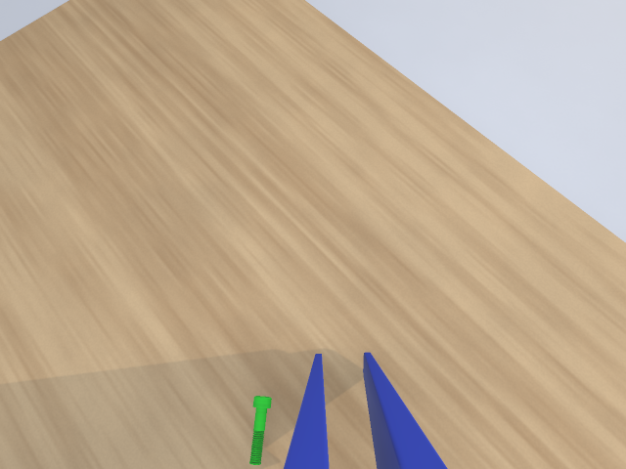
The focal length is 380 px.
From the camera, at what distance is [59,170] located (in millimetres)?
171

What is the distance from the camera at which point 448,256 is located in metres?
0.15

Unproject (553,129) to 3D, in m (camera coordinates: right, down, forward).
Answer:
(0.108, -0.047, 0.169)

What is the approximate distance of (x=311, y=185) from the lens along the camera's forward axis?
6.42 inches

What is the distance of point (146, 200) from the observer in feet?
0.54

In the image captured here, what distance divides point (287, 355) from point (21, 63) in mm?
202

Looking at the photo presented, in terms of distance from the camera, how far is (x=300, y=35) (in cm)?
19.3

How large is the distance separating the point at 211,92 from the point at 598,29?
195 millimetres

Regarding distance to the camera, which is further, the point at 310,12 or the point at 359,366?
the point at 310,12

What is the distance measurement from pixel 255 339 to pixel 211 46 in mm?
149

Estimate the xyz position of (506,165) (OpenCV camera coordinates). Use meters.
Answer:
(0.083, -0.030, 0.162)

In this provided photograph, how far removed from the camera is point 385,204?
15.8 cm

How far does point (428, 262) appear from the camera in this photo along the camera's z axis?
0.15 m

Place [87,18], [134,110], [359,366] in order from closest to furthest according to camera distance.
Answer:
[359,366] → [134,110] → [87,18]

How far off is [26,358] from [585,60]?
27.7 centimetres

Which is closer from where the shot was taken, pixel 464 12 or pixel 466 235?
pixel 466 235

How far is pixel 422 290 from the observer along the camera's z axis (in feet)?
0.48

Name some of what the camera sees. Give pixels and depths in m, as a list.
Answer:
- bolt (259, 427): 0.127 m
